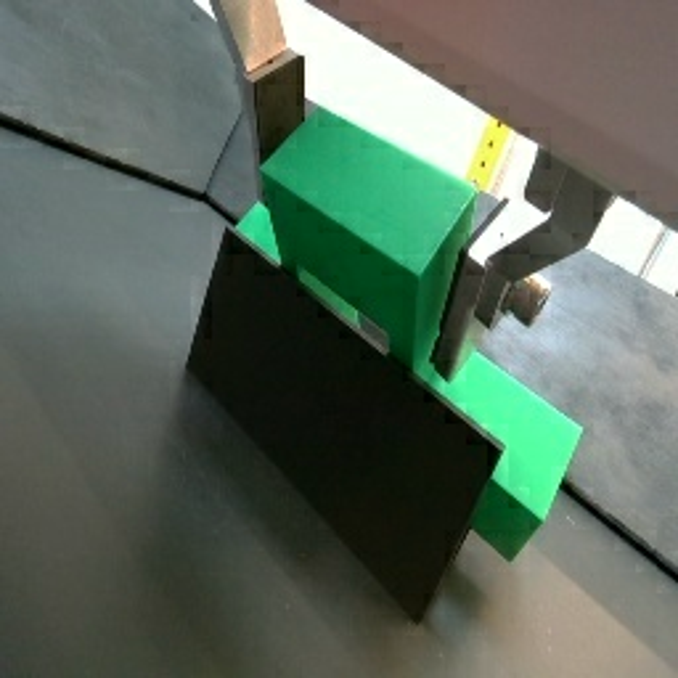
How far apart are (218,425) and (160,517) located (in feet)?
0.157

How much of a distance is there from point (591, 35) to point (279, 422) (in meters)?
0.123

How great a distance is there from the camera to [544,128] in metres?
0.080

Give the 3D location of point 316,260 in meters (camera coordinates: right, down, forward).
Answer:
(-0.005, -0.020, 0.136)

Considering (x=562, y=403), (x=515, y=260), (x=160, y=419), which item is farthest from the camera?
(x=562, y=403)

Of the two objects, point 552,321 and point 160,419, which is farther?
point 552,321

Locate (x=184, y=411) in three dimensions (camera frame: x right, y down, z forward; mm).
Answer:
(-54, 19, 152)

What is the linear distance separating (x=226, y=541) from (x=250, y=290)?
73 millimetres

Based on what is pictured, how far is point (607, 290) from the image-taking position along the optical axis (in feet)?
1.268

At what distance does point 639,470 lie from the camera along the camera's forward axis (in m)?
0.309

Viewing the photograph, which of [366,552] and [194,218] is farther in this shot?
[194,218]

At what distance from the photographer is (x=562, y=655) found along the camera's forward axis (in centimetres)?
15.0

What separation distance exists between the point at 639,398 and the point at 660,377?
0.027 meters

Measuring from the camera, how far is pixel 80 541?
9.3 cm

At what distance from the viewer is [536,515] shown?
13.1 cm

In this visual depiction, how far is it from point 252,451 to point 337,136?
10.8 cm

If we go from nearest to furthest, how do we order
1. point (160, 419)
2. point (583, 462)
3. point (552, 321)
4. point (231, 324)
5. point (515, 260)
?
point (515, 260) → point (160, 419) → point (231, 324) → point (583, 462) → point (552, 321)

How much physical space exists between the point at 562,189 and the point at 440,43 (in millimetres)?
48

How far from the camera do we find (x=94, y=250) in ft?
0.741

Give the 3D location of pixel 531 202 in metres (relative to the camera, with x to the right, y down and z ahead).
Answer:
(0.058, -0.031, 0.120)

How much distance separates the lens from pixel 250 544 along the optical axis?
4.65 inches

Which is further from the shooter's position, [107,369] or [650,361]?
[650,361]

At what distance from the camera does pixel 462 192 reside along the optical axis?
119 mm
